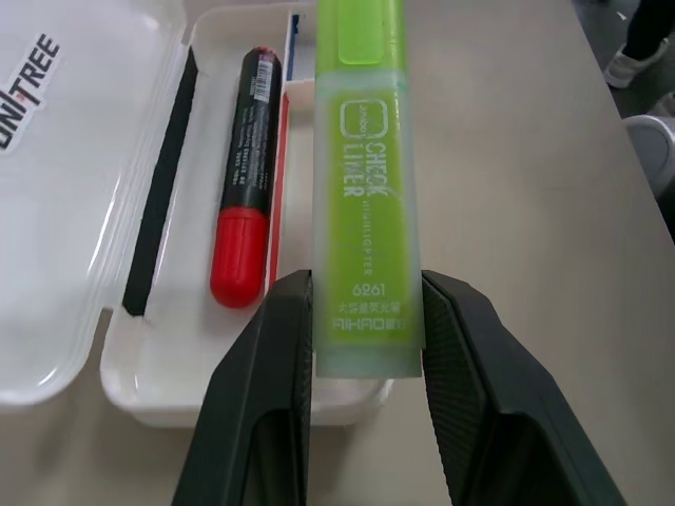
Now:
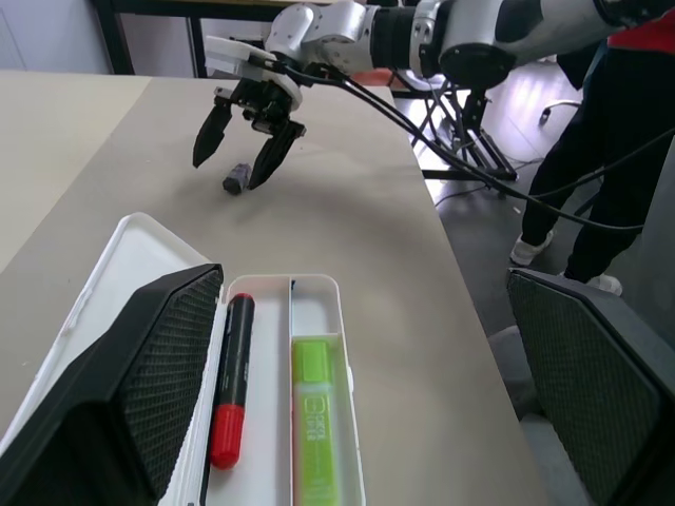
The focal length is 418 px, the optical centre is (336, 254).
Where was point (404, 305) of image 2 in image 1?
[465, 43]
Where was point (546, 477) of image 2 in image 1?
out of view
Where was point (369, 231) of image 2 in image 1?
out of view
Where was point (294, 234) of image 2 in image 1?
out of view
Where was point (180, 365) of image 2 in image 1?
on the gripper
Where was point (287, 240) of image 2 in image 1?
out of view
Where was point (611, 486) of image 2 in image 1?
on the gripper
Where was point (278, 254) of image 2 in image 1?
out of view
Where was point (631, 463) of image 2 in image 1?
on the gripper
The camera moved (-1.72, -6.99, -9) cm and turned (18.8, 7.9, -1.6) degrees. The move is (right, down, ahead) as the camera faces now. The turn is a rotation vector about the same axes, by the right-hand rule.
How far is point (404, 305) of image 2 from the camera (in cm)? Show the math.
In image 1: (465, 43)
Lens distortion: small
Without the rotation = (465, 43) rotated by (-18.8, -7.9, 1.6) degrees = (398, 202)
Disparity in y = 202 − 305 = -103 px
Pixels from centre = 202 − 254 = -52 px
Depth = (focal length × move down − pixels from centre × move ahead) ÷ disparity = (418 × (-6.99) − (-52) × (-9)) ÷ (-103) = (-2921.82 − 468) ÷ (-103) = -3389.82 ÷ (-103) = 32.9 cm
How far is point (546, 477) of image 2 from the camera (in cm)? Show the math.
In image 1: out of view, so can't triangulate
Depth ≈ 22.9 cm
